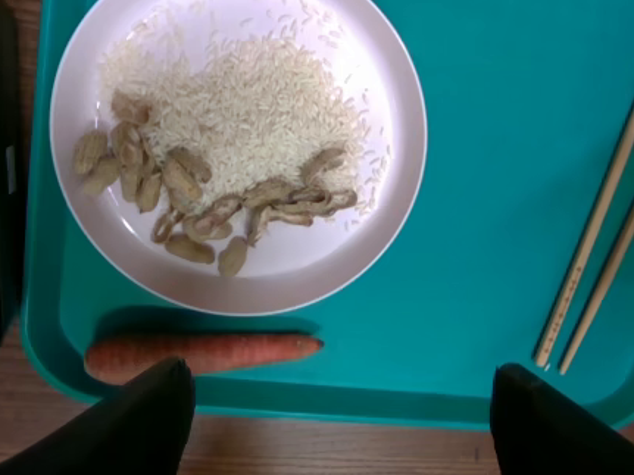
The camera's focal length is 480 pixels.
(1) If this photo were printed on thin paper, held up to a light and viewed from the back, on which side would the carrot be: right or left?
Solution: Right
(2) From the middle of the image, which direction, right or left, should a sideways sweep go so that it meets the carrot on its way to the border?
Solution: Left
